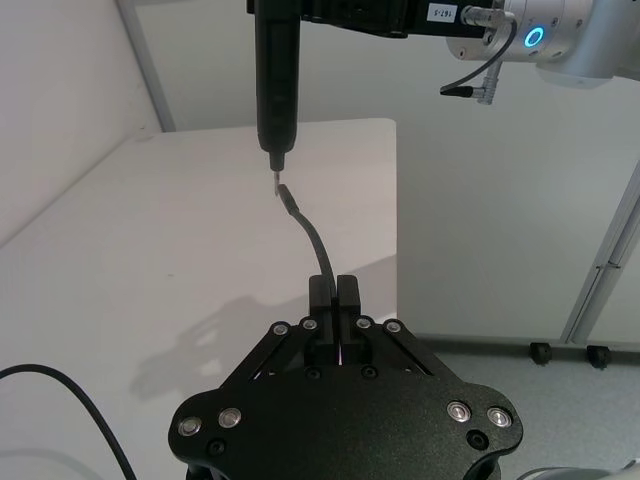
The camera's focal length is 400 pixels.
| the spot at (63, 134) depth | 66cm. |
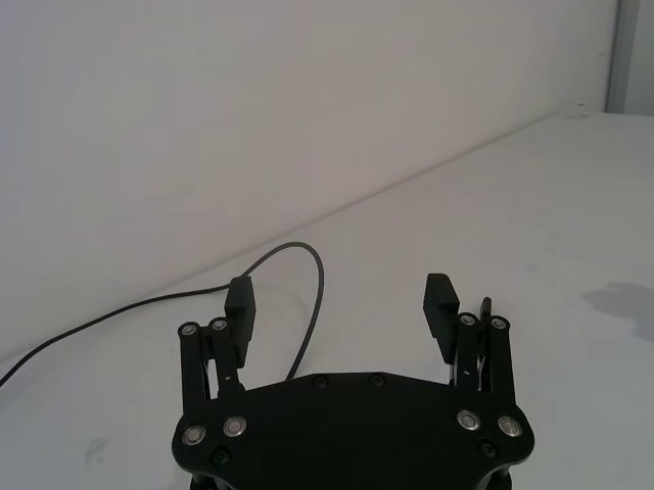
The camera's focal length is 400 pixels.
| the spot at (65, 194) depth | 39cm. |
